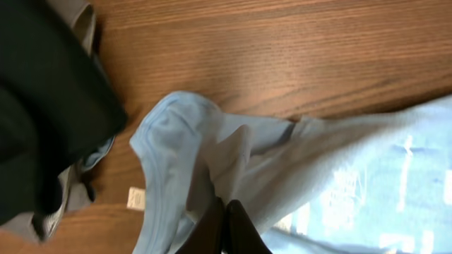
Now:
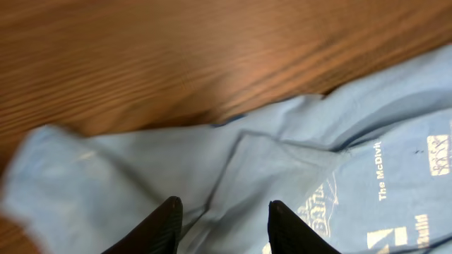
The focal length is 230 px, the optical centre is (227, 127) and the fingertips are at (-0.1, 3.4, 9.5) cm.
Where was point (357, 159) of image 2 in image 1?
[385, 172]
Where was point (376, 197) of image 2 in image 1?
[395, 208]
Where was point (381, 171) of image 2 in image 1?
[404, 189]
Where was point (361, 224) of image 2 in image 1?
[378, 225]
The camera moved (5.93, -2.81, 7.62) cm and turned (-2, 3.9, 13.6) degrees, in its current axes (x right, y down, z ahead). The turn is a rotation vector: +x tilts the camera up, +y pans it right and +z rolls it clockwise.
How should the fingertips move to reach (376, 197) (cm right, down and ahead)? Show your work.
Match in image 1: (395, 208)
Lens distortion: small
Corrected for the turn = (395, 208) rotated by (2, -3.9, -13.6) degrees = (383, 158)
Parallax in y = 158 - 197 = -39 px
Pixels from centre = 158 - 127 = 31 px
Depth = (focal length × move down - pixels from centre × move ahead) / parallax = (230 × (-2.81) - 31 × 7.62) / (-39) = (-646.3 - 236.22) / (-39) = -882.52 / (-39) = 22.6 cm
Right of the camera ≈ 14.9 cm
Down from the camera ≈ 6.9 cm
From the fingertips = (right, down, depth) - fingertips = (14.9, 6.9, 22.6) - (-0.1, 3.4, 9.5) = (15.0, 3.5, 13.1) cm
Between the fingers? no
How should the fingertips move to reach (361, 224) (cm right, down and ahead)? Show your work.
Match in image 1: (378, 225)
Lens distortion: small
Corrected for the turn = (378, 225) rotated by (2, -3.9, -13.6) degrees = (372, 178)
Parallax in y = 178 - 224 = -46 px
Pixels from centre = 178 - 127 = 51 px
Depth = (focal length × move down - pixels from centre × move ahead) / parallax = (230 × (-2.81) - 51 × 7.62) / (-46) = (-646.3 - 388.62) / (-46) = -1034.92 / (-46) = 22.5 cm
Right of the camera = (x - centre x) × depth / focal length = (361 - 227) × 22.5 / 230 = 13.1 cm
Down from the camera = (y - centre y) × depth / focal length = (224 - 127) × 22.5 / 230 = 9.5 cm
From the fingertips = (right, down, depth) - fingertips = (13.1, 9.5, 22.5) - (-0.1, 3.4, 9.5) = (13.2, 6.1, 13.0) cm
Between the fingers? no
